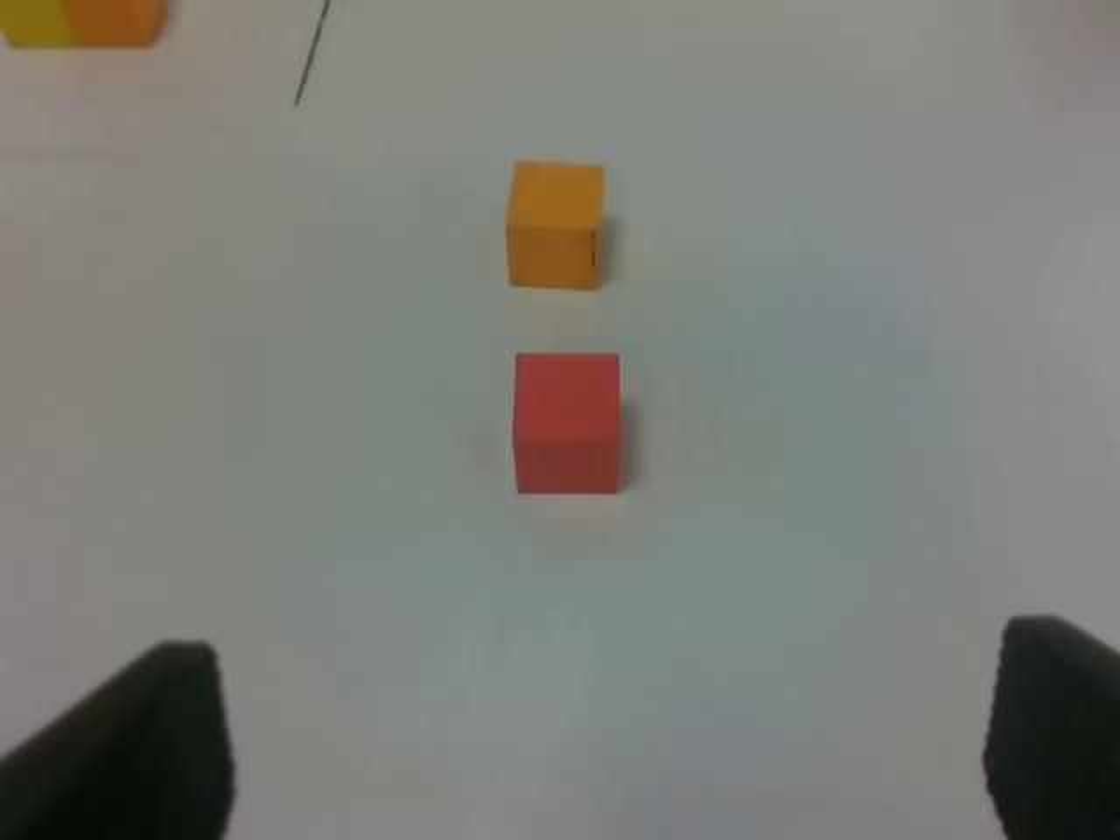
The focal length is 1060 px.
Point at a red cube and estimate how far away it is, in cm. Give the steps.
Pixel: (566, 392)
Opposite edges: (567, 354), (567, 492)
Apparent size = 492 − 354 = 138 px
Physical size ≈ 5.4 cm
Depth = focal length × physical size ÷ apparent size = 1060 × 5.4 ÷ 138 = 41.5 cm
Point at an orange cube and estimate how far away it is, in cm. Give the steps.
Pixel: (553, 217)
Opposite edges: (551, 286), (557, 164)
Apparent size = √((557 − 551)² + (286 − 164)²) = 122 px
Physical size ≈ 5.4 cm
Depth = focal length × physical size ÷ apparent size = 1060 × 5.4 ÷ 122 = 46.9 cm
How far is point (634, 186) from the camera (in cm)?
53.2
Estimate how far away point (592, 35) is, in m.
0.611
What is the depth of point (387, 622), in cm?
38.3
